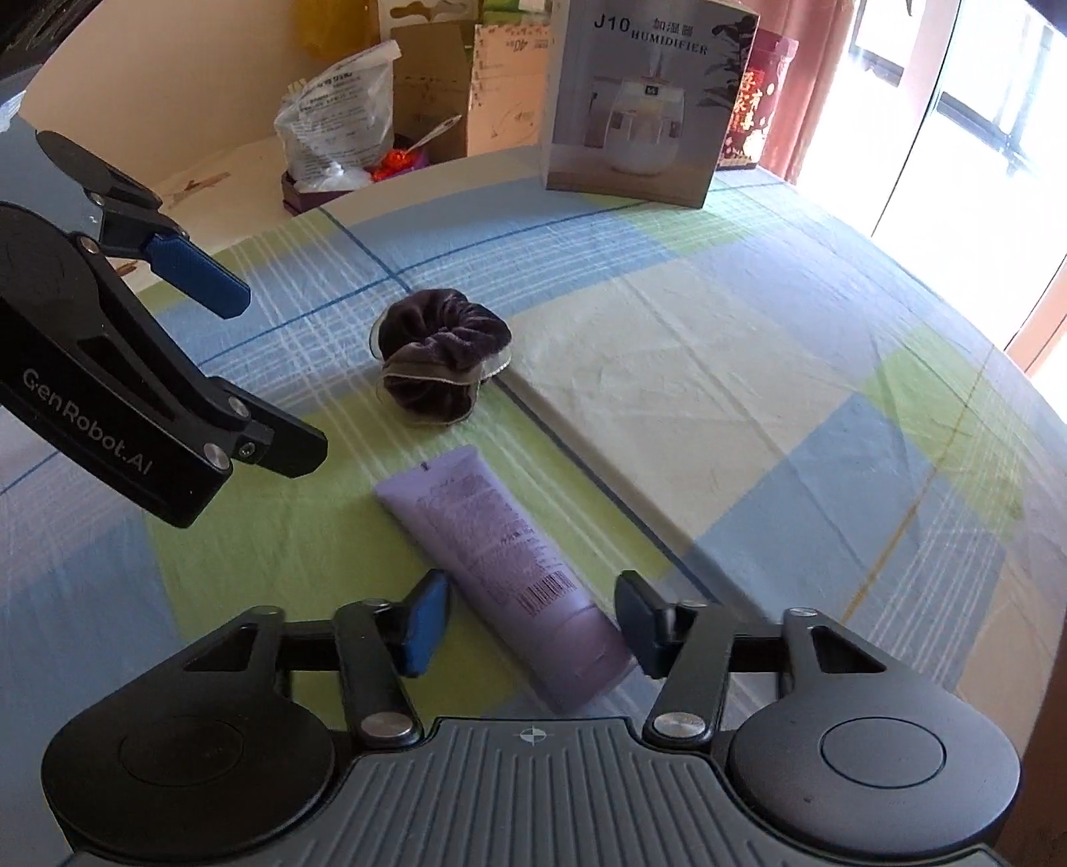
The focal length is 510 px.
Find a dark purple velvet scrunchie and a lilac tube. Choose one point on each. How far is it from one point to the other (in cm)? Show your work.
Dark purple velvet scrunchie: pixel (441, 354), depth: about 18.2 cm
Lilac tube: pixel (494, 547), depth: about 14.7 cm
Offset across the image: about 6.9 cm
Depth offset = 18.2 - 14.7 = 3.5 cm
Total distance = sqrt(offset across the image^2 + depth offset^2) = sqrt(6.9^2 + 3.5^2) = 7.7 cm
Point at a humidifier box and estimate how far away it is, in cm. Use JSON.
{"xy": [641, 101], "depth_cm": 28.2}
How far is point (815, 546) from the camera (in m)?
0.182
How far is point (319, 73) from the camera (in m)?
1.146
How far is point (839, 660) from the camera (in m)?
0.072
